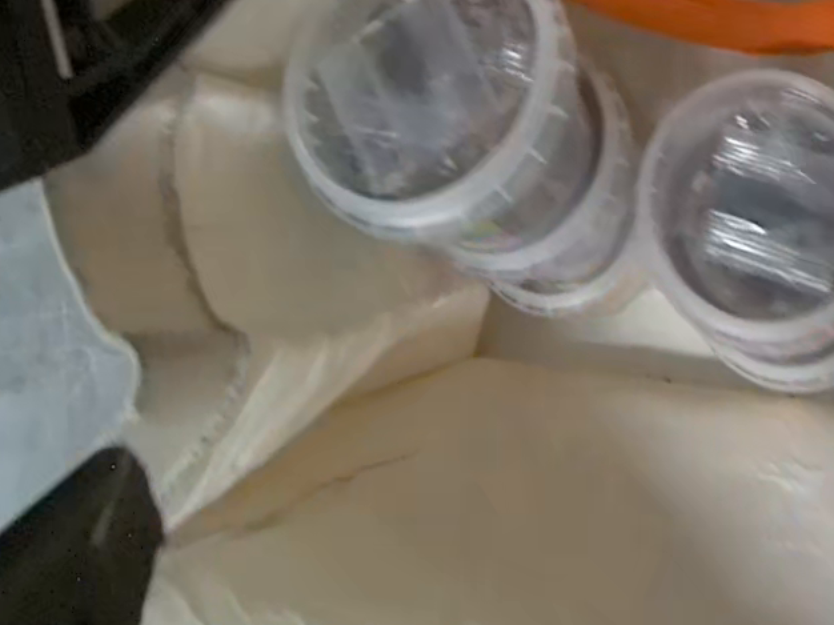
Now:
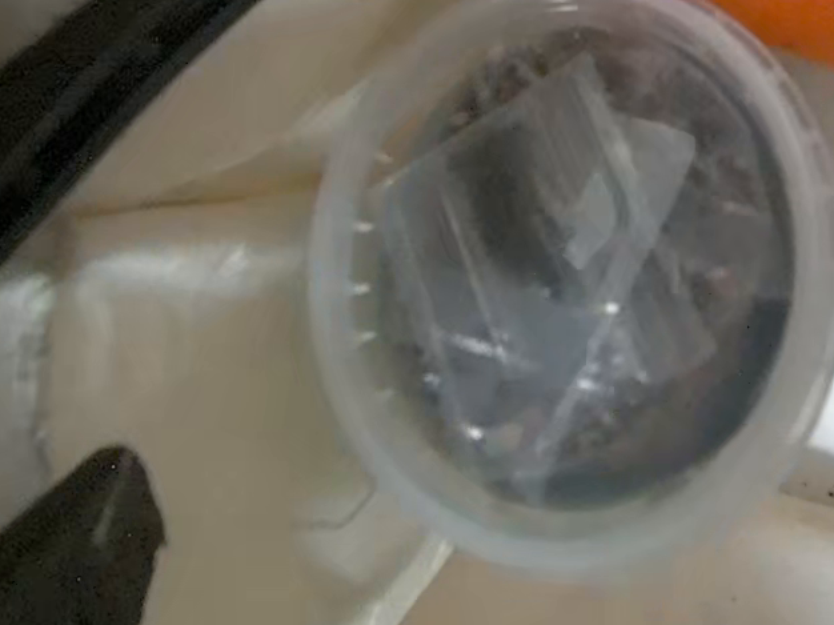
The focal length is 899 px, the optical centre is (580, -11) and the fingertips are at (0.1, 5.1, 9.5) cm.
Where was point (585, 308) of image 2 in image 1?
[439, 107]
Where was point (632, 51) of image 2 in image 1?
out of view
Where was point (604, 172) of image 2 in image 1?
[450, 40]
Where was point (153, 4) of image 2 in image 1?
out of view
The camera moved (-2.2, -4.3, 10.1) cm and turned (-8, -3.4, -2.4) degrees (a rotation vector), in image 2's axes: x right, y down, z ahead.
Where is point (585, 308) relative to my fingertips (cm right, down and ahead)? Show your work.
In image 1: (439, 107)
Lens distortion: small
Without the rotation = (439, 107) rotated by (8, 3.4, 2.4) degrees = (492, -24)
Disparity in y = -24 - 308 = -332 px
Pixels from centre = -24 - (-11) = -13 px
Depth = (focal length * move down - pixels from centre * move ahead) / disparity = (899 * (-4.3) - (-13) * 10.1) / (-332) = (-3865.7 - (-131.3)) / (-332) = -3734.4 / (-332) = 11.2 cm
Right of the camera: about 0.1 cm
Down from the camera: about 3.7 cm
From the fingertips = (right, down, depth) - fingertips = (0.1, 3.7, 11.2) - (0.1, 5.1, 9.5) = (0.0, -1.4, 1.7) cm
Between the fingers? no
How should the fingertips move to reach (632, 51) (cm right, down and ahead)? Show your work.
In image 1: out of view, so can't triangulate
Depth: about 11.7 cm
Right of the camera = (x - centre x) * depth / focal length = (632 - 580) * 11.7 / 899 = 0.7 cm
Down from the camera = (y - centre y) * depth / focal length = (51 - (-11)) * 11.7 / 899 = 0.8 cm
From the fingertips = (right, down, depth) - fingertips = (0.7, 0.8, 11.7) - (0.1, 5.1, 9.5) = (0.6, -4.3, 2.2) cm
Between the fingers? no
